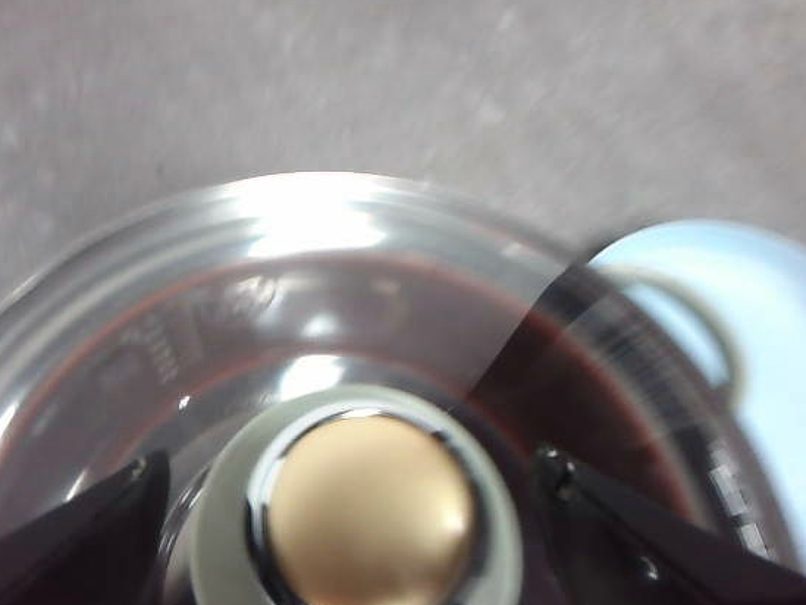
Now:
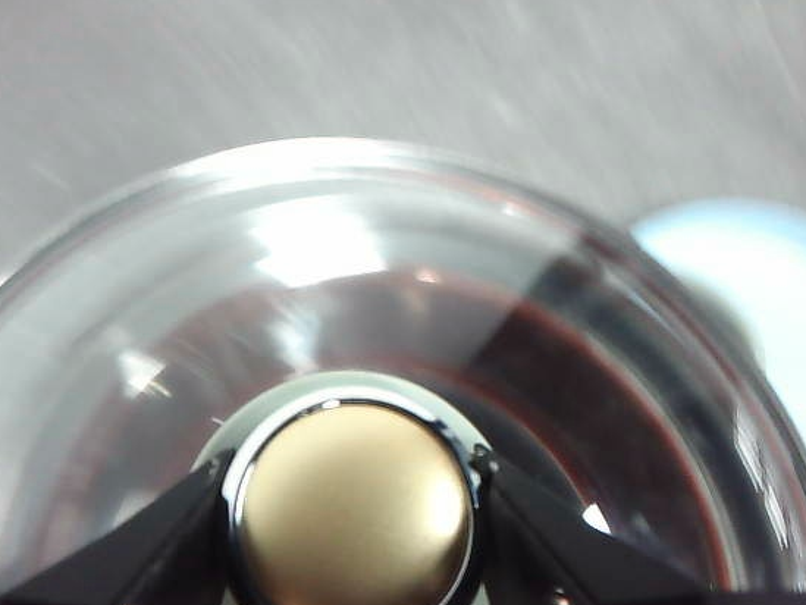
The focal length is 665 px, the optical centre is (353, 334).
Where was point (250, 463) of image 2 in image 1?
moved
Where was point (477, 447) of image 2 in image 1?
moved
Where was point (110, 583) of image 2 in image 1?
on the gripper
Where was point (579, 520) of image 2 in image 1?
on the gripper
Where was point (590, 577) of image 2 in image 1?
on the gripper
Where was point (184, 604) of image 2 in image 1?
on the gripper
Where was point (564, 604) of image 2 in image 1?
on the gripper
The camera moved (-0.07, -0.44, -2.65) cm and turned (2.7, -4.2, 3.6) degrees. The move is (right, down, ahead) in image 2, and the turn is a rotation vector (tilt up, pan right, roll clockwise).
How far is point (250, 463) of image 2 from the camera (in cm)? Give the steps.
Same point in image 1: it moved, so can't triangulate
Depth by eye ≈ 10.8 cm
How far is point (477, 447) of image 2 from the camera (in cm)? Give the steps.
Same point in image 1: it moved, so can't triangulate
Depth by eye ≈ 12.4 cm
